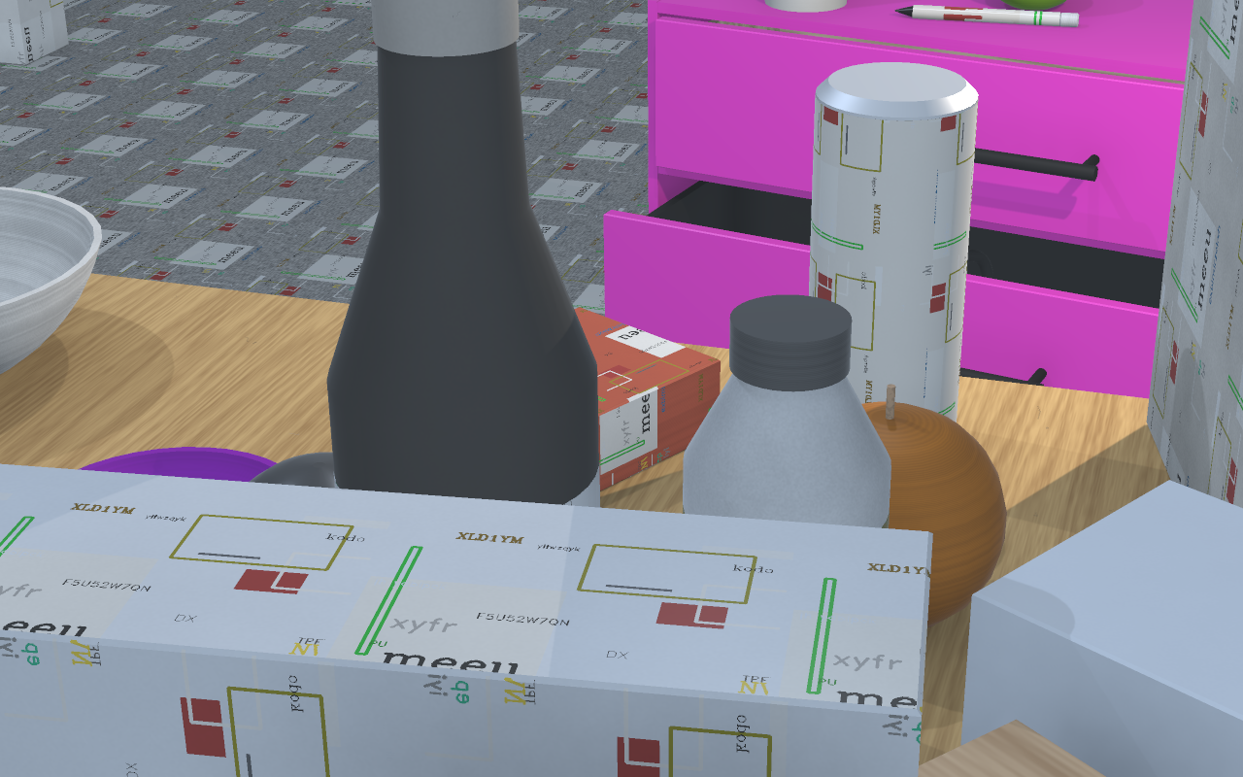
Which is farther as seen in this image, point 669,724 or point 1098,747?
point 1098,747

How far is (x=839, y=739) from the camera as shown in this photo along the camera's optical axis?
302 millimetres

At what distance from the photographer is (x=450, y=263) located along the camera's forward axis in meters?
0.417

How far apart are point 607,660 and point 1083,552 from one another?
0.772 feet

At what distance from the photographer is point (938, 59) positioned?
1.497 meters

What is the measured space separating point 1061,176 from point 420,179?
1.102 meters

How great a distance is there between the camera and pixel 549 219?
3.118 metres

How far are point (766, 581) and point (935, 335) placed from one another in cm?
35.5

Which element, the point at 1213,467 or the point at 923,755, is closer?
the point at 923,755

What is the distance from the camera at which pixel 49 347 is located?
2.636ft

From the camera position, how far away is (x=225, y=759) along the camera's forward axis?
323 mm

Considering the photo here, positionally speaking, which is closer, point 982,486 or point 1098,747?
point 1098,747

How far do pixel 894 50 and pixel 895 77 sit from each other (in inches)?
34.20

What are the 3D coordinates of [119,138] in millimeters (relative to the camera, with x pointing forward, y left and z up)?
(3502, 871, 434)

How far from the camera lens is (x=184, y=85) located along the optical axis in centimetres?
378.5

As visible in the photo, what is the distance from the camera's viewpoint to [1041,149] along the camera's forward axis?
148.4 cm

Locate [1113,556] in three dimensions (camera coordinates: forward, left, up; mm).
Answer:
(512, -125, -43)
